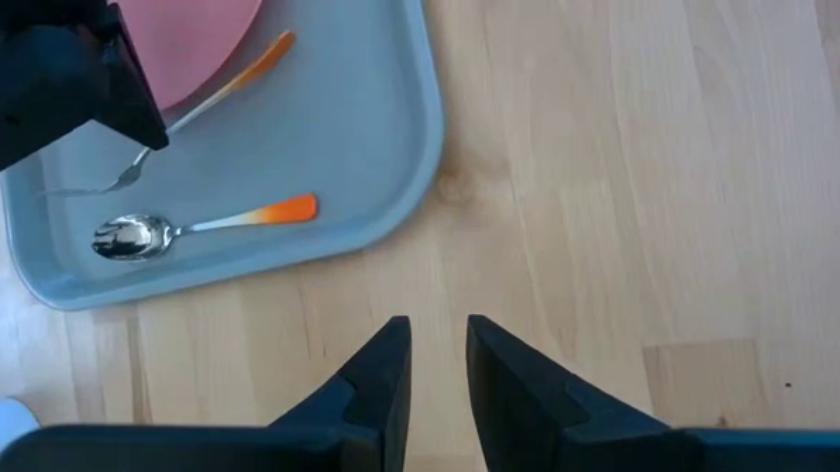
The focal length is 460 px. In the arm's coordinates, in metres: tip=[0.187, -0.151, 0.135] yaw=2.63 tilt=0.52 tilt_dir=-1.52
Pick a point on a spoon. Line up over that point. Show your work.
Spoon: pixel (133, 238)
Where the gripper would land: (491, 313)
Error right in the picture ~ -0.248 m
Error up in the picture ~ 0.051 m
Picture right, in the arm's axes = (cos(yaw), sin(yaw)) = (cos(2.63), sin(2.63)) = (-0.872, 0.490)
Picture up, in the arm's axes = (-sin(yaw), cos(yaw)) = (-0.490, -0.872)
Move = error right * picture right + error up * picture up = -0.248 * (-0.872, 0.490) + 0.051 * (-0.490, -0.872) = (0.191, -0.166) m
New position = tip + move = (0.187, -0.151) + (0.191, -0.166) = (0.378, -0.317) m
Length of the move = sqrt(0.191**2 + (-0.166)**2) = 0.253 m
Lined up already (within 0.02 m)? 0.253 >= 0.02, so no
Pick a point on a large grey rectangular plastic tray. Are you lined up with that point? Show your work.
Large grey rectangular plastic tray: pixel (327, 131)
Where the gripper would land: (491, 313)
Error right in the picture ~ -0.098 m
Error up in the picture ~ 0.113 m
Picture right, in the arm's axes = (cos(yaw), sin(yaw)) = (cos(2.63), sin(2.63)) = (-0.872, 0.490)
Picture up, in the arm's axes = (-sin(yaw), cos(yaw)) = (-0.490, -0.872)
Move = error right * picture right + error up * picture up = -0.098 * (-0.872, 0.490) + 0.113 * (-0.490, -0.872) = (0.030, -0.147) m
New position = tip + move = (0.187, -0.151) + (0.030, -0.147) = (0.217, -0.298) m
Length of the move = sqrt(0.030**2 + (-0.147)**2) = 0.150 m
Lined up (within 0.02 m)? 0.150 >= 0.02, so no
